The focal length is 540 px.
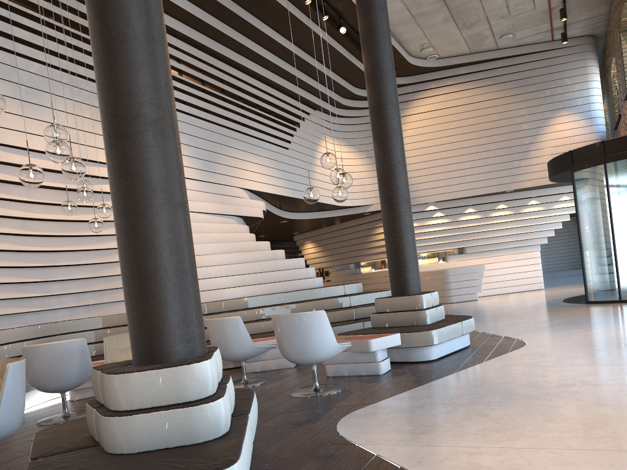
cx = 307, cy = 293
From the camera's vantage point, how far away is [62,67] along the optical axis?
655 centimetres

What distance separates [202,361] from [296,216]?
11905mm

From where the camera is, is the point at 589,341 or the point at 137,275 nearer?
the point at 137,275

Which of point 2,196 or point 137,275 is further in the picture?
point 2,196

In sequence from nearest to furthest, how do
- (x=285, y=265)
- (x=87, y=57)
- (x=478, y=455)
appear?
(x=478, y=455) → (x=87, y=57) → (x=285, y=265)

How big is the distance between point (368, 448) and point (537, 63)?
13275 mm

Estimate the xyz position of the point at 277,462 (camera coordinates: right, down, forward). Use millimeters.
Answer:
(-176, 986, 3148)

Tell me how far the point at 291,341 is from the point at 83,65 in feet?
15.9

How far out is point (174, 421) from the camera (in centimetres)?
239

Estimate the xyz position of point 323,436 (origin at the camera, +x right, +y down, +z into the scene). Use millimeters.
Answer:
(108, 941, 3546)

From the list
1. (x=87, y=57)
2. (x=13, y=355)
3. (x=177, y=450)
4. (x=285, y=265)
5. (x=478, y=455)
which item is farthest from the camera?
(x=285, y=265)

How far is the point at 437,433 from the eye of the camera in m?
3.28

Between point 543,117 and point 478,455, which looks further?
point 543,117

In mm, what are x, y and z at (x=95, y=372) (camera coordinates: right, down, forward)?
(-1071, 399, 2727)

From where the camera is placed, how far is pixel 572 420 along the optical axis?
321cm

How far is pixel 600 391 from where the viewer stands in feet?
12.4

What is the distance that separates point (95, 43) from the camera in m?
2.62

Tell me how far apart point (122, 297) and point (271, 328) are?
2117 millimetres

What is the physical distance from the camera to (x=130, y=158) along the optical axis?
2582 millimetres

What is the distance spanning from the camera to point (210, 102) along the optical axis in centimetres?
938

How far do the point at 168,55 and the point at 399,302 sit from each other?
4.32 m

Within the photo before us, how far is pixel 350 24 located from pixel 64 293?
7778 millimetres

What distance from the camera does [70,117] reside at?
21.6ft
